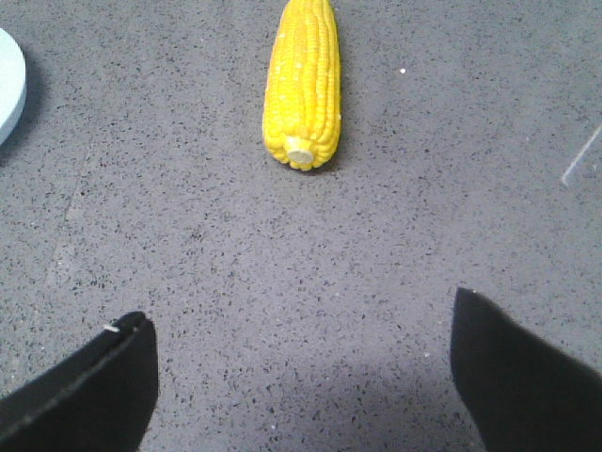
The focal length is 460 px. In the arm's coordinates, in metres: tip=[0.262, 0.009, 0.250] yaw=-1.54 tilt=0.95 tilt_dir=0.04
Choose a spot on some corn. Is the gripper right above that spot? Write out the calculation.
Corn: pixel (302, 112)
Going straight down, the gripper lands at: (312, 436)
Error right in the image ≈ -0.003 m
Error up in the image ≈ 0.173 m
Image right, in the arm's axes = (cos(yaw), sin(yaw)) = (cos(-1.54), sin(-1.54)) = (0.031, -1.000)
Image up, in the arm's axes = (-sin(yaw), cos(yaw)) = (1.000, 0.031)
Move = error right · image right + error up · image up = -0.003 · (0.031, -1.000) + 0.173 · (1.000, 0.031) = (0.173, 0.008) m
Target = tip + move = (0.262, 0.009) + (0.173, 0.008) = (0.435, 0.017) m
Length of the move = √(0.173² + 0.008²) = 0.173 m
Lined up (within 0.02 m)? 0.173 ≥ 0.02, so no
